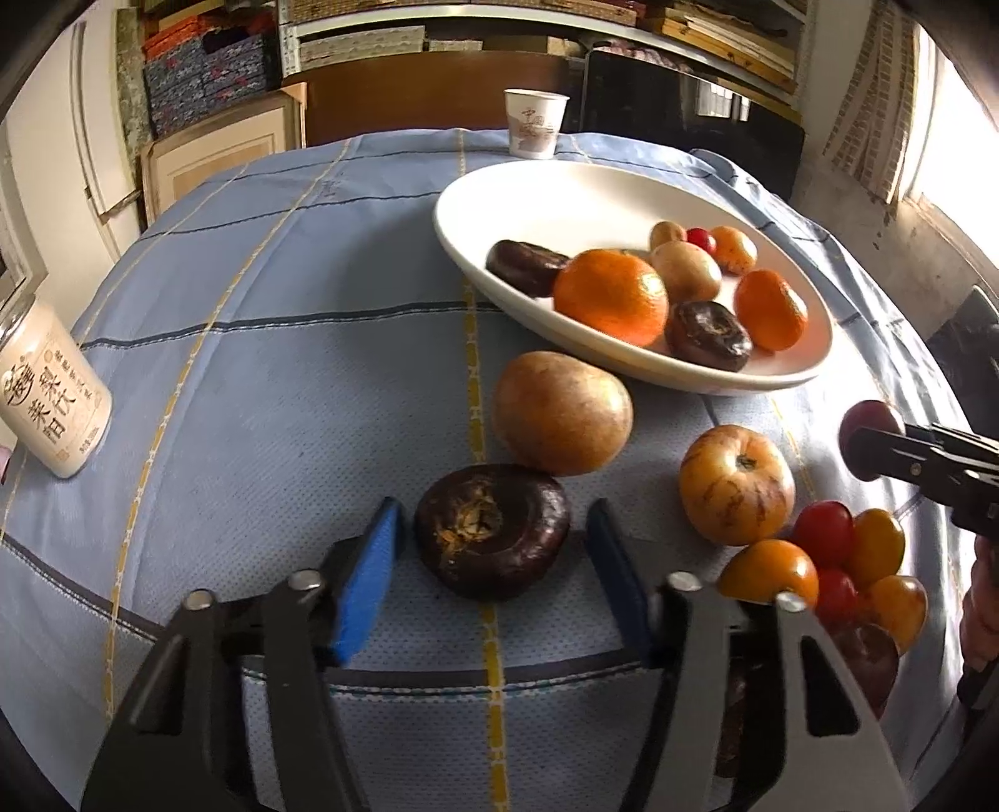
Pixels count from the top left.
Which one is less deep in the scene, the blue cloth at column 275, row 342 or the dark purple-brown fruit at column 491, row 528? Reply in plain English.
Between the blue cloth at column 275, row 342 and the dark purple-brown fruit at column 491, row 528, the one closer to the camera is the dark purple-brown fruit.
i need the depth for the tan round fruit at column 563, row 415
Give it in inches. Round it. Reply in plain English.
From where the picture was taken, the tan round fruit at column 563, row 415 is about 4 in away.
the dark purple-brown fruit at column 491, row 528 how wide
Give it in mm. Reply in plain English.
The breadth of the dark purple-brown fruit at column 491, row 528 is about 45 mm.
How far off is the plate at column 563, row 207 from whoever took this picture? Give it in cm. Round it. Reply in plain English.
From where the picture was taken, the plate at column 563, row 207 is about 26 cm away.
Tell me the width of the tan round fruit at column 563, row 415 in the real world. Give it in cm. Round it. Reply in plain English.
Width-wise, the tan round fruit at column 563, row 415 comes in at 4 cm.
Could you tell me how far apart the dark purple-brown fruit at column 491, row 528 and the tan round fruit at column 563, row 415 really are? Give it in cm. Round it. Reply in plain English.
The real-world distance between the dark purple-brown fruit at column 491, row 528 and the tan round fruit at column 563, row 415 is approximately 4 cm.
